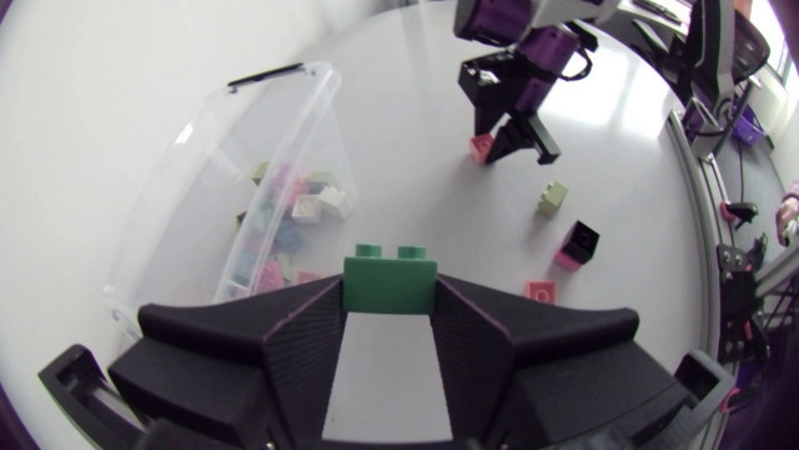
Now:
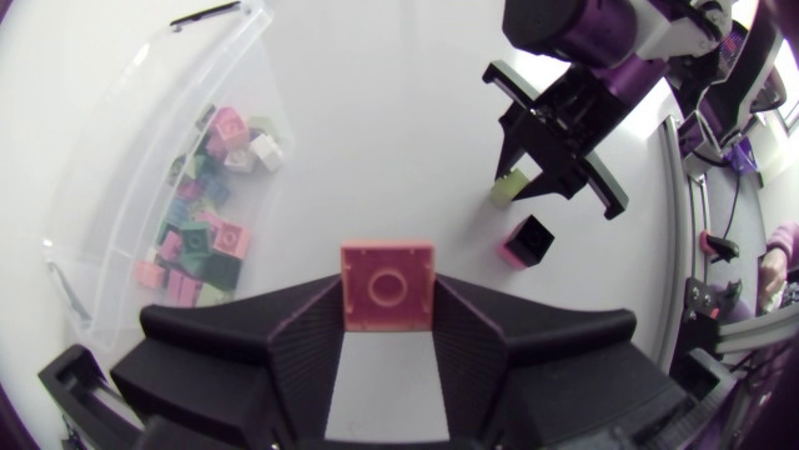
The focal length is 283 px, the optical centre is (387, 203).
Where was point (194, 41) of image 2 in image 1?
[254, 102]
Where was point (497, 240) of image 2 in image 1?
[555, 246]
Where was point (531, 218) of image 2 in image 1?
[577, 222]
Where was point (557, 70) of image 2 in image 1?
[569, 92]
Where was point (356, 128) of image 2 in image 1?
[411, 173]
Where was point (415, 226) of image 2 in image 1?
[482, 249]
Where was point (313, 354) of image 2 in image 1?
on the gripper
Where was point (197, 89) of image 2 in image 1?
[295, 138]
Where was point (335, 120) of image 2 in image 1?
[390, 168]
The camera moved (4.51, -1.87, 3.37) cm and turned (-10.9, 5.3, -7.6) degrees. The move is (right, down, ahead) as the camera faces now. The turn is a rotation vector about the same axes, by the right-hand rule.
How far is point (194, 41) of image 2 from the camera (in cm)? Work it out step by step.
In image 1: (254, 102)
Lens distortion: too large to triangulate
Depth by eye ≈ 21.1 cm
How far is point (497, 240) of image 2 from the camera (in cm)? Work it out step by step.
In image 1: (555, 246)
Lens distortion: too large to triangulate
Depth by eye ≈ 26.4 cm
